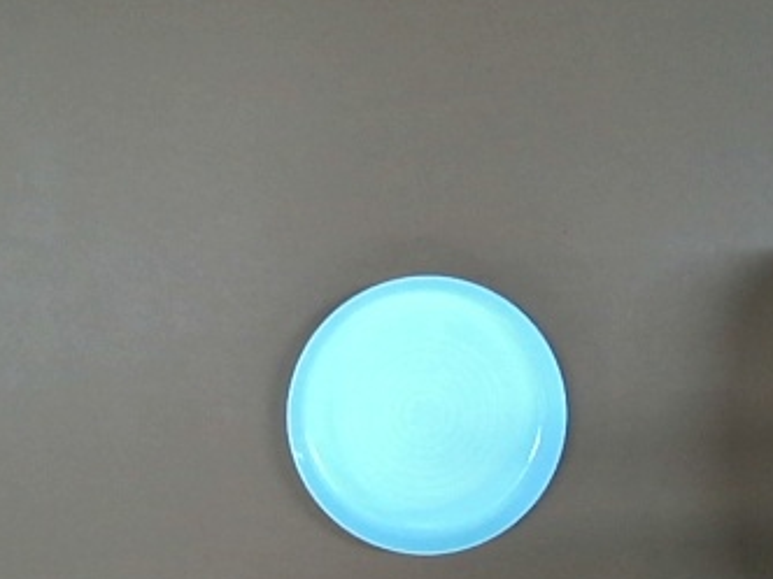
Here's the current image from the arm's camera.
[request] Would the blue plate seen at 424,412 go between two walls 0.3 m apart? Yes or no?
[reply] yes
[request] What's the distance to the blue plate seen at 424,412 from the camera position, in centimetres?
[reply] That's 61.3 cm.
